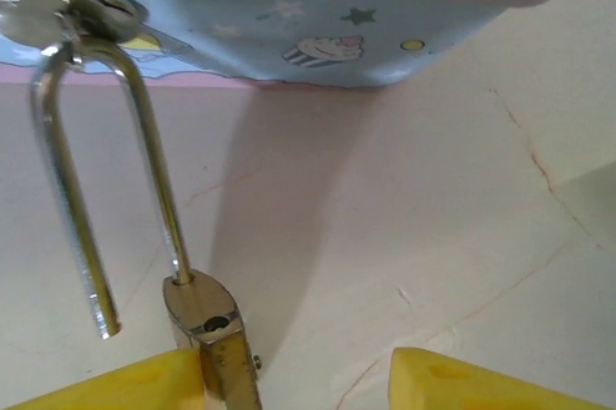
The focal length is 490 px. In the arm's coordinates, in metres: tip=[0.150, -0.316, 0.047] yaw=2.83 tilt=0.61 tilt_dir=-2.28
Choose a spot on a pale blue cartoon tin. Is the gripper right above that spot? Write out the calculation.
Pale blue cartoon tin: pixel (299, 18)
Going straight down, the gripper lands at: (260, 340)
Offset right in the image: about -0.001 m
Offset up in the image: about 0.066 m
Image right, in the arm's axes = (cos(yaw), sin(yaw)) = (cos(2.83), sin(2.83)) = (-0.952, 0.307)
Image up, in the arm's axes = (-sin(yaw), cos(yaw)) = (-0.307, -0.952)
Move = offset right * image right + offset up * image up = -0.001 * (-0.952, 0.307) + 0.066 * (-0.307, -0.952) = (-0.019, -0.063) m
Goal = tip + move = (0.150, -0.316) + (-0.019, -0.063) = (0.131, -0.379) m
Length of the move = sqrt((-0.019)^2 + (-0.063)^2) = 0.066 m
Lined up (within 0.02 m)? 0.066 >= 0.02, so no
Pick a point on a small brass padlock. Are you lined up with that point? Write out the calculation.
Small brass padlock: pixel (221, 363)
Going straight down, the gripper lands at: (260, 340)
Offset right in the image: about -0.013 m
Offset up in the image: about 0.002 m
Image right, in the arm's axes = (cos(yaw), sin(yaw)) = (cos(2.83), sin(2.83)) = (-0.952, 0.307)
Image up, in the arm's axes = (-sin(yaw), cos(yaw)) = (-0.307, -0.952)
Move = offset right * image right + offset up * image up = -0.013 * (-0.952, 0.307) + 0.002 * (-0.307, -0.952) = (0.012, -0.006) m
Goal = tip + move = (0.150, -0.316) + (0.012, -0.006) = (0.162, -0.322) m
Length of the move = sqrt(0.012^2 + (-0.006)^2) = 0.013 m
Lined up (within 0.02 m)? 0.013 < 0.02, so yes
